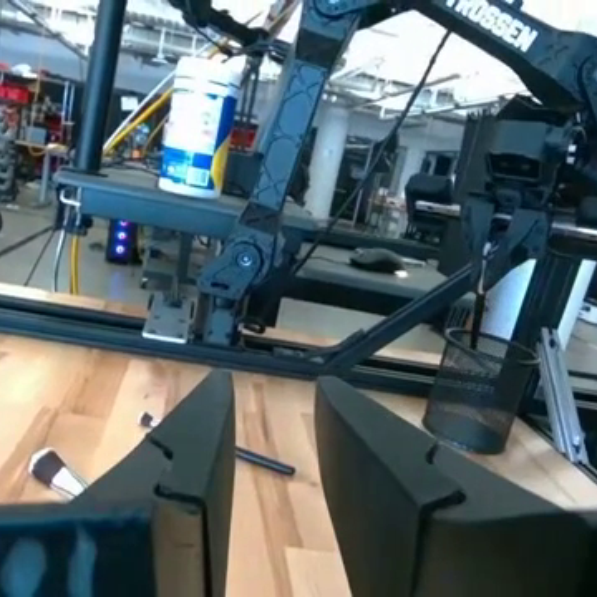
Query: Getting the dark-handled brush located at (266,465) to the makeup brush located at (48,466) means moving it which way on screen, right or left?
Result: left
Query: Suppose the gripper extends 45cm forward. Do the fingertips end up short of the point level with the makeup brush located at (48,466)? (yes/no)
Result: No.
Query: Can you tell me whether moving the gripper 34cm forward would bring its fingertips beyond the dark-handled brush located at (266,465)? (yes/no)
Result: Yes.
